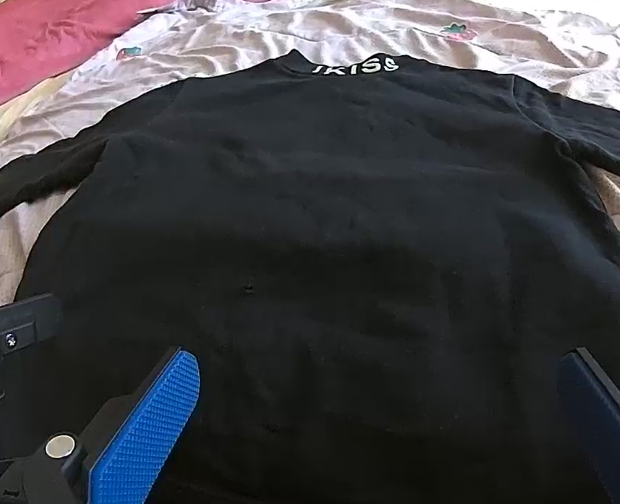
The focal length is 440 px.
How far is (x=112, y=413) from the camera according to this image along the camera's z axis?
86 mm

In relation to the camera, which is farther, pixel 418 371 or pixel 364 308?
pixel 364 308

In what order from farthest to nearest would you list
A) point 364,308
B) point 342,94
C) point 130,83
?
point 130,83
point 342,94
point 364,308

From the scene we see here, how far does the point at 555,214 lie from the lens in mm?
247

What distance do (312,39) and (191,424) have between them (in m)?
0.51

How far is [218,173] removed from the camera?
337 mm

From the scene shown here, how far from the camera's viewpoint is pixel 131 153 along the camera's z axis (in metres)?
0.36

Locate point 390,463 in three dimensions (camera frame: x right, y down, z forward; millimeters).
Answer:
(34, 99, 186)

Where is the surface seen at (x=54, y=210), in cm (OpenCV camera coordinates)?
(-22.8, -3.3, 34.2)

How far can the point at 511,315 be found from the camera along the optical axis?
21.1 centimetres

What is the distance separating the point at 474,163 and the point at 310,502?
254 mm

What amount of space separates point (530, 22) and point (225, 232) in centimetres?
59.5

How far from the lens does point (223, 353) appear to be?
234 millimetres

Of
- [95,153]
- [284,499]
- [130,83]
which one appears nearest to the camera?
[284,499]

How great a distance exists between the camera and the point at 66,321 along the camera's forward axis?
261mm

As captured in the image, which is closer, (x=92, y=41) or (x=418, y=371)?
(x=418, y=371)

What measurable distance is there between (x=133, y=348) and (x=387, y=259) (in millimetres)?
160

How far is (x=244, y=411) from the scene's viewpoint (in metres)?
0.21

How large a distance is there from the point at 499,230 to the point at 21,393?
33.0 cm

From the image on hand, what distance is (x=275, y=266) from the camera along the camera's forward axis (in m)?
0.26

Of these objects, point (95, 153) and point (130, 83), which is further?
point (130, 83)

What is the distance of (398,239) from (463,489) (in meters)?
0.14

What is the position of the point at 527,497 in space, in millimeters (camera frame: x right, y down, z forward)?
(94, 115, 161)
